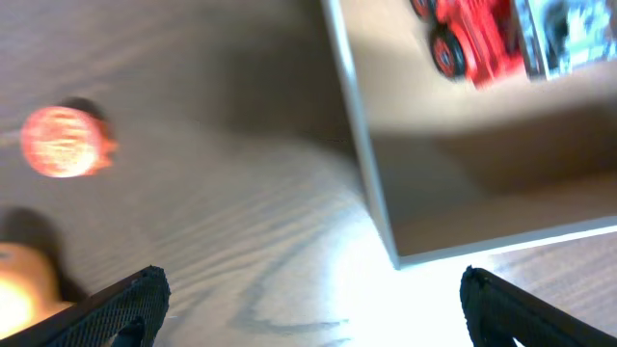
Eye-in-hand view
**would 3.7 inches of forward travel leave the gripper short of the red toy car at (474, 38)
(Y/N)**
Y

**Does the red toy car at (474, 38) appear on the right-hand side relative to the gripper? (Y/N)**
Y

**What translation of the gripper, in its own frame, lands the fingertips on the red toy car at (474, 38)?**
right 3.7 inches, up 2.5 inches, forward 4.9 inches

